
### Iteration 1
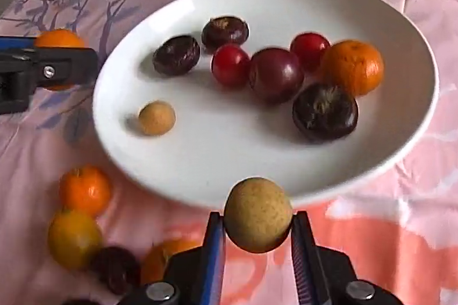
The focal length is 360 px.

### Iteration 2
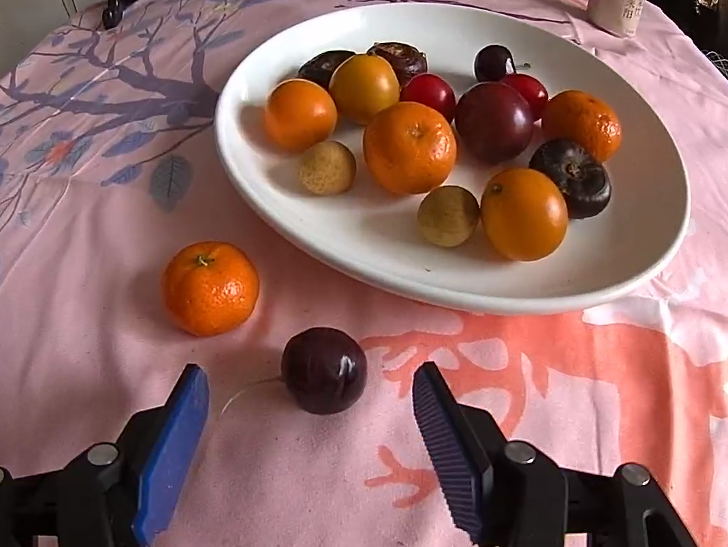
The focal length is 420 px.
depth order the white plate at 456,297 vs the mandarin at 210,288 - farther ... the mandarin
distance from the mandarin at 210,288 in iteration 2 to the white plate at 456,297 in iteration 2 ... 82 millimeters
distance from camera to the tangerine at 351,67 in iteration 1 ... 231 millimeters
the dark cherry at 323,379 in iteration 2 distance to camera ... 123 millimeters
